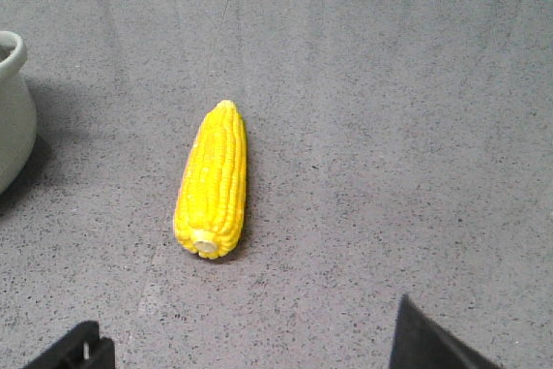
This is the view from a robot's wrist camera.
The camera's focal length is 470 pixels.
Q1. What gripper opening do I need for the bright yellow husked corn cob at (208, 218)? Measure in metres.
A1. 0.049

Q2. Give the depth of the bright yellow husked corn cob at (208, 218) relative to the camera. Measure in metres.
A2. 0.337

